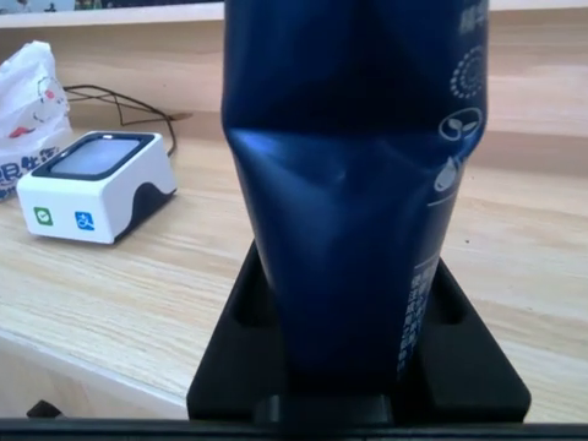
depth to the spot at pixel [36, 164] (cm) ... 48.4
depth reading for the spot at pixel [232, 337] (cm) ... 7.9
depth difference (the spot at pixel [543, 93] farther than the spot at pixel [219, 380]) (cm) ... 41.3
3D distance between the spot at pixel [543, 93] and the spot at pixel [219, 380] (cm) ... 55.2
range offset the spot at pixel [54, 197] behind the spot at pixel [488, 261] (cm) ... 5.1
the spot at pixel [20, 107] depth from viewpoint (cm) ... 49.0
